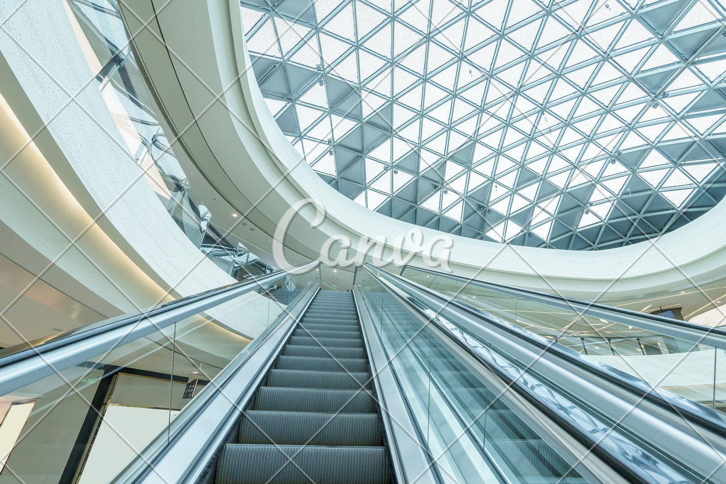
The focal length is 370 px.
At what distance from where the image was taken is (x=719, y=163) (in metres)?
20.9

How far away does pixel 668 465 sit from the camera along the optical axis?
2.86ft

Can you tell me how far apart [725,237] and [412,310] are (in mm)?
21226

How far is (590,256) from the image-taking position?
24.0 meters

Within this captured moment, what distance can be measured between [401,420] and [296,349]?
294cm

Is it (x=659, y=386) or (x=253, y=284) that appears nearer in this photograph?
(x=659, y=386)

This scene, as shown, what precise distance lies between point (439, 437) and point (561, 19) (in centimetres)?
1926

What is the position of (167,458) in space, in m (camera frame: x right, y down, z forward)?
(-1.09, 1.21, 2.04)

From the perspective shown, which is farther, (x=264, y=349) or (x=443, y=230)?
(x=443, y=230)

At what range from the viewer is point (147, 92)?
27.8 ft

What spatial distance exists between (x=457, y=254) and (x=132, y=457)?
2243 centimetres

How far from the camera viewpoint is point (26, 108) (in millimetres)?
4715

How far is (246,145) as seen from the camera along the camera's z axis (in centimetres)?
1075

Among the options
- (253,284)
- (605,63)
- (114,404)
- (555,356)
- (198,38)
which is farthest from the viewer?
(605,63)

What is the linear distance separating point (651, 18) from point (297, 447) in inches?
817

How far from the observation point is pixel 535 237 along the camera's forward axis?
29.2 m

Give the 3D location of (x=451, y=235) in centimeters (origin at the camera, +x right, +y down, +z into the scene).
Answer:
(577, -42, 2394)

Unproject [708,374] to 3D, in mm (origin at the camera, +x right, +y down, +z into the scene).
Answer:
(3087, 1186, 3268)

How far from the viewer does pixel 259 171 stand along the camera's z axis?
11906 mm

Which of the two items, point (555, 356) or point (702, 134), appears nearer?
point (555, 356)

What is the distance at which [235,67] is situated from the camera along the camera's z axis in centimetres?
844

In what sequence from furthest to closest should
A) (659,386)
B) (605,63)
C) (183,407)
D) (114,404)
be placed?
(605,63), (183,407), (114,404), (659,386)

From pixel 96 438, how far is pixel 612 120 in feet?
82.5
